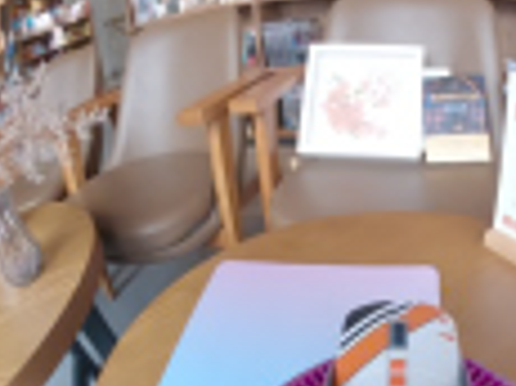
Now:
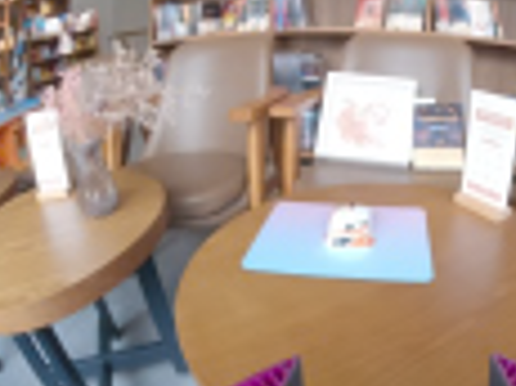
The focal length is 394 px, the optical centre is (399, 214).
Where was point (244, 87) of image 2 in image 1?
[213, 73]
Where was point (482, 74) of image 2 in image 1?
[504, 33]
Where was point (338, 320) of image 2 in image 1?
out of view
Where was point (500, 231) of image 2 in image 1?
out of view
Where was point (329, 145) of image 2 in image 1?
[316, 139]
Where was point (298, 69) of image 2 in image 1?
[290, 39]
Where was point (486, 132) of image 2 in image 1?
out of view
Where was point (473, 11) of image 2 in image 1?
out of view
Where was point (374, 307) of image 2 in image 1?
out of view
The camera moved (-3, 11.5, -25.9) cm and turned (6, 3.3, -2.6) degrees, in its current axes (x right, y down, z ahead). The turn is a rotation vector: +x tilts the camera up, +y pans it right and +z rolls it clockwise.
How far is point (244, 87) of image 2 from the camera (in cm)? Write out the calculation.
Match in image 1: (213, 73)
Lens distortion: too large to triangulate
Estimated depth ≈ 124.3 cm
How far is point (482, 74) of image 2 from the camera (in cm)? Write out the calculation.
Match in image 1: (504, 33)
Lens distortion: too large to triangulate
Estimated depth ≈ 222.2 cm
